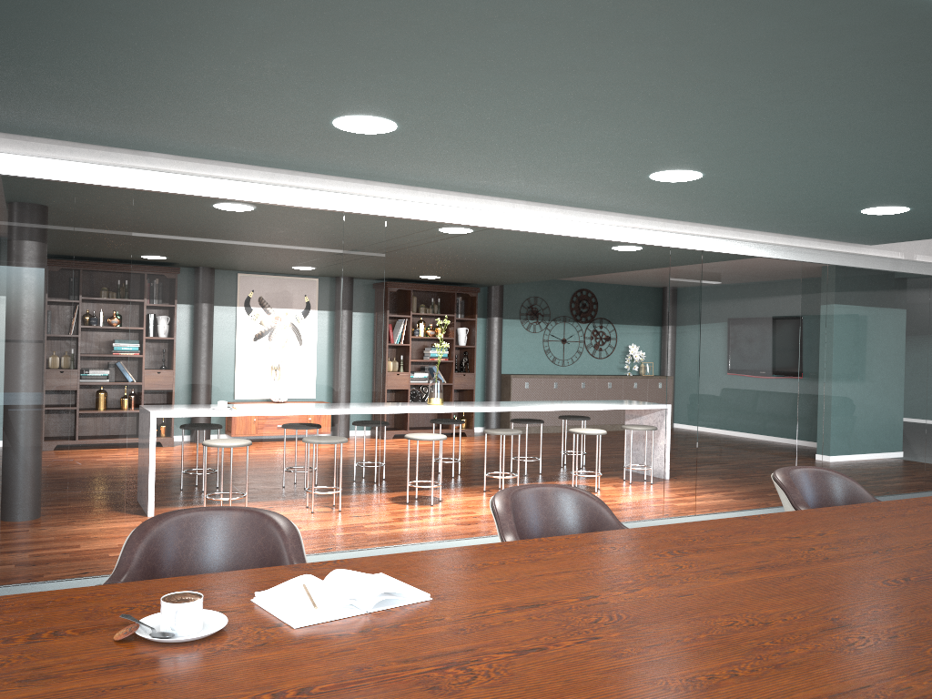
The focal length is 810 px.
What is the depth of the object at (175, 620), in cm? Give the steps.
Edges: (135, 632), (228, 620)
Real span ≈ 15.4 cm
Span in the image = √((228 - 135)² + (632 - 620)²) = 94 px
Depth = focal length · real span / span in the image = 810 · 15.4 / 94 = 132.7 cm
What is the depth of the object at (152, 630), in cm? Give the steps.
Edges: (120, 616), (174, 637)
Real span ≈ 9.4 cm
Span in the image = √((174 - 120)² + (637 - 616)²) = 58 px
Depth = focal length · real span / span in the image = 810 · 9.4 / 58 = 131.3 cm
